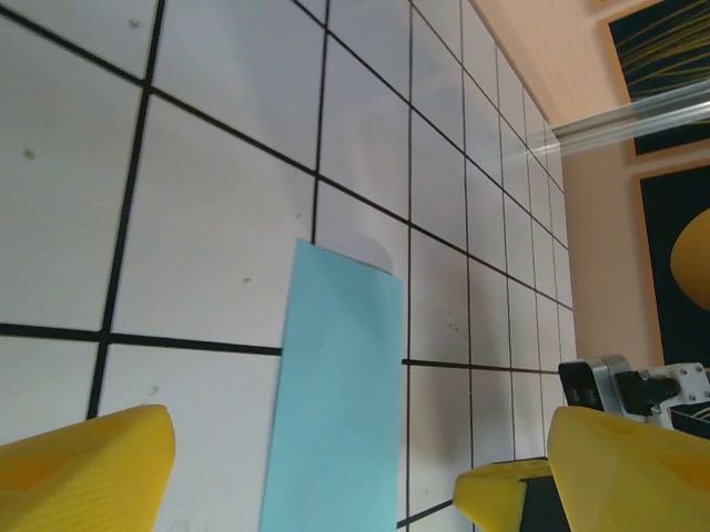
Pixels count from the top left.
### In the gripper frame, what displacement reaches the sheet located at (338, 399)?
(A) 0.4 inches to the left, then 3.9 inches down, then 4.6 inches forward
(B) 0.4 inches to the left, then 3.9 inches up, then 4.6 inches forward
A

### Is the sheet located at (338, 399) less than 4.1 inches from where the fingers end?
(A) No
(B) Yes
A

